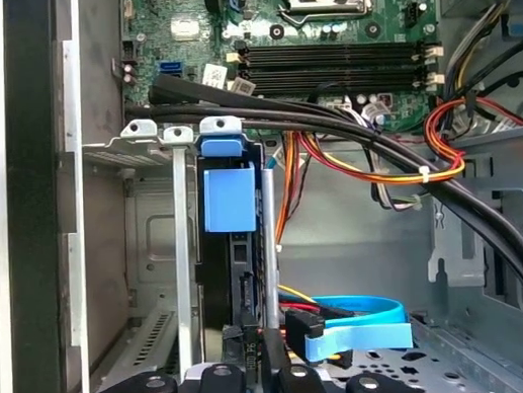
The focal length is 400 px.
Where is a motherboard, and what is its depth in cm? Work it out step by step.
Position in the image: (276, 18)
Endpoints: (121, 34), (436, 34)
Size in pixels = 436 - 121 = 315 px
Physical size ~ 24.4 cm
Distance = focal length * physical size / size in pixels = 400 * 24.4 / 315 = 31.0 cm
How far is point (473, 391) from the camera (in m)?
0.21
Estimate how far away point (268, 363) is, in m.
0.12
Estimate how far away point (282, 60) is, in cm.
30.3
